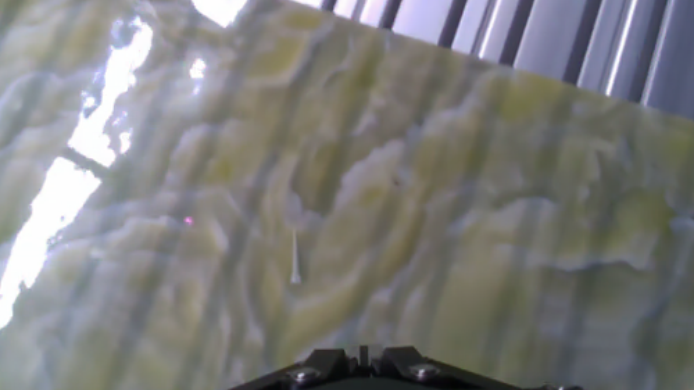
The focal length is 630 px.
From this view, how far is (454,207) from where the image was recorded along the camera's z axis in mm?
369

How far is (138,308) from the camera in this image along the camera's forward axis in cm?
37.6

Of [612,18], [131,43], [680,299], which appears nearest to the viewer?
[680,299]

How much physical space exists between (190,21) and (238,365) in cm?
21.8

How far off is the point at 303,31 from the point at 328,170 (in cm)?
9.3

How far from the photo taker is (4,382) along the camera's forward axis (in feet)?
1.228

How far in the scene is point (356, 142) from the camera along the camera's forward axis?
38.2 cm

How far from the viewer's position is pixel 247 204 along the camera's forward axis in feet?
1.252

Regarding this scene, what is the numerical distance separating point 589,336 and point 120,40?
0.339 meters

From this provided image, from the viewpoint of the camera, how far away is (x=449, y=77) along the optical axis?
38.5 centimetres

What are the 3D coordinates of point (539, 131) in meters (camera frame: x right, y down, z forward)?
(0.116, -0.038, 0.372)

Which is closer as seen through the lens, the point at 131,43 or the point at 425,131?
the point at 425,131

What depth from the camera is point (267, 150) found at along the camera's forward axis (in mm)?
387

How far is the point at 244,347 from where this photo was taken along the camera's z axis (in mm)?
365

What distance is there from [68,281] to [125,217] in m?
0.049

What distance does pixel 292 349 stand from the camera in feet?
1.189

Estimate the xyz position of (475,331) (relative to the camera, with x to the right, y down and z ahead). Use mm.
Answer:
(73, 77, 354)

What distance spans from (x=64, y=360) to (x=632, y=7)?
15.82 inches

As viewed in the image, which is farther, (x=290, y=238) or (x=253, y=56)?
(x=253, y=56)

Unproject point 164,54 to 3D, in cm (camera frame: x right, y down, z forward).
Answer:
(-11.7, -9.0, 40.7)

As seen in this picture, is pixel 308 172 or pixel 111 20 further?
pixel 111 20

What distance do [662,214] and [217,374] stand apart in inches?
10.70

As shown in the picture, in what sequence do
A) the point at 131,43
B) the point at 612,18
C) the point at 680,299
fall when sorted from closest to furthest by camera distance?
the point at 680,299 < the point at 612,18 < the point at 131,43
